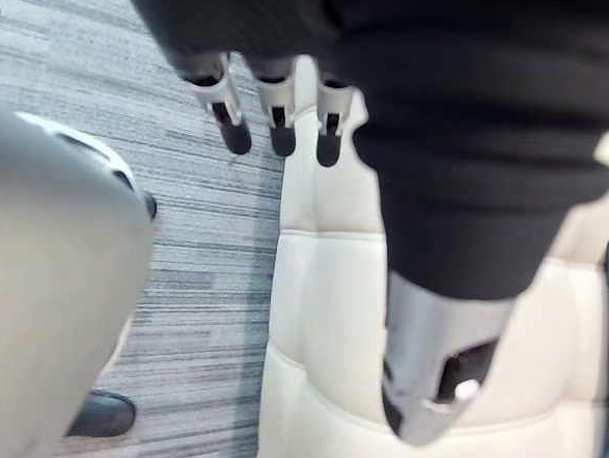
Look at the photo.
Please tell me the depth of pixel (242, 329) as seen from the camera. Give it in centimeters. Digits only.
60.0
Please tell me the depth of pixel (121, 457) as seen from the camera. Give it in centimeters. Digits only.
52.6
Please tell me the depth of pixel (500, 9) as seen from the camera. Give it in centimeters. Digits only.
3.8
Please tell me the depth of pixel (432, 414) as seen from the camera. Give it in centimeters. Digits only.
7.5
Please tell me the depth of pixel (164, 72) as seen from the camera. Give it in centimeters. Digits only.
54.4
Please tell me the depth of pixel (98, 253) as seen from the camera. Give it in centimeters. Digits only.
13.5
